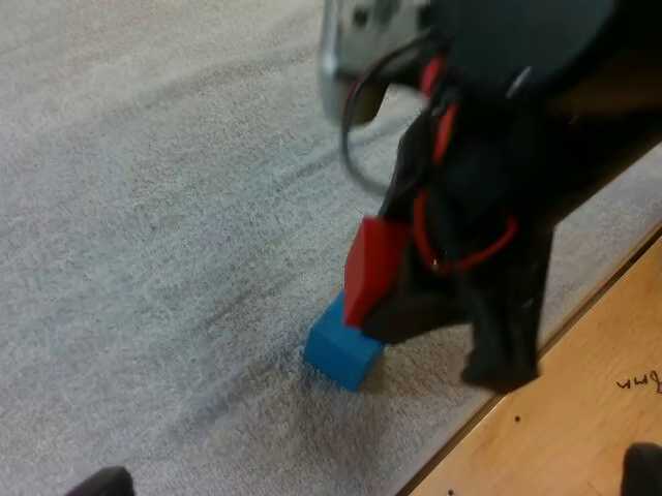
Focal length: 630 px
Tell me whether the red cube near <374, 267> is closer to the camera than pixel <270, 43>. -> yep
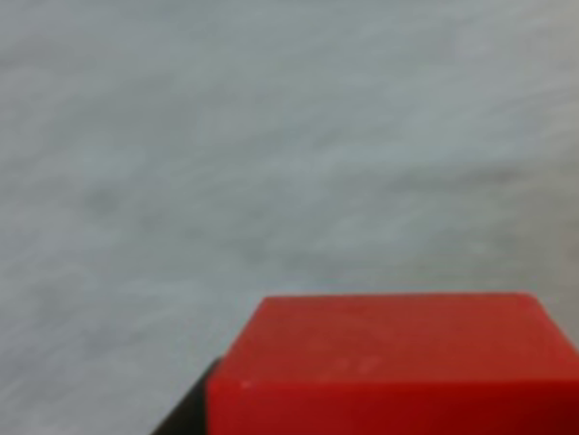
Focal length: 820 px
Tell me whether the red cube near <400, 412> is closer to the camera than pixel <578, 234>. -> yep
